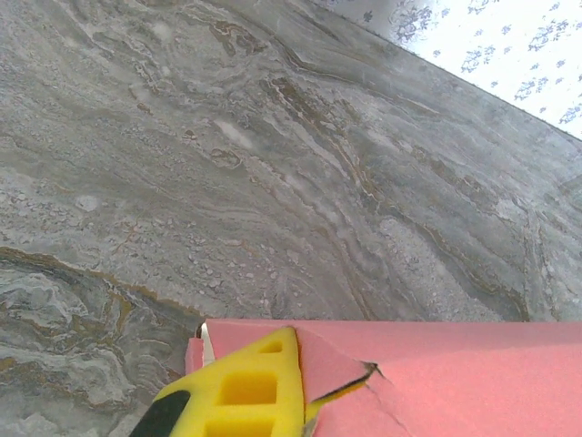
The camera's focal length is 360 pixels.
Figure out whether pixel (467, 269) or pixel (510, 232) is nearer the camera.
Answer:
Pixel (467, 269) sits closer.
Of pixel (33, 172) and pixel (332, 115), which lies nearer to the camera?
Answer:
Pixel (33, 172) is closer to the camera.
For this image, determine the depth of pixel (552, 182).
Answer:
48.9 cm from the camera.
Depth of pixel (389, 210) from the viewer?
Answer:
It's about 30.6 cm away.
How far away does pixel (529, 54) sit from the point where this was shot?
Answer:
About 49.5 cm.
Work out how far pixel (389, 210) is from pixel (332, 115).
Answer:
10.6 cm or so.
